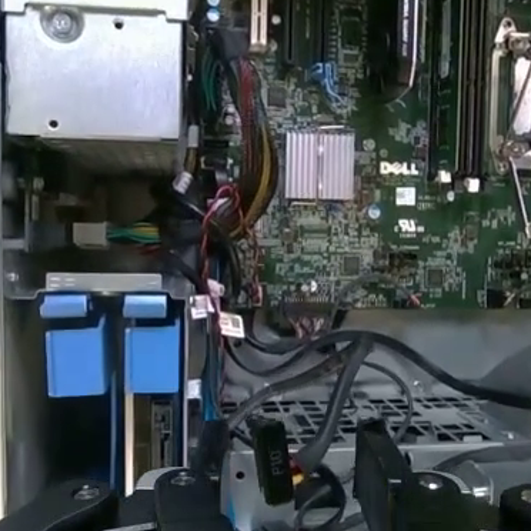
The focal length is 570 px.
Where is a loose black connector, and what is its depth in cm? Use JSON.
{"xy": [273, 467], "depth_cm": 16.6}
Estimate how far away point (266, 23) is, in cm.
34.1
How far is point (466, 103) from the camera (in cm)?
35.9
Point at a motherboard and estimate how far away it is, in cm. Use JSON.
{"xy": [404, 176], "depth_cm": 37.0}
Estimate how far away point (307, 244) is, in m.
0.364
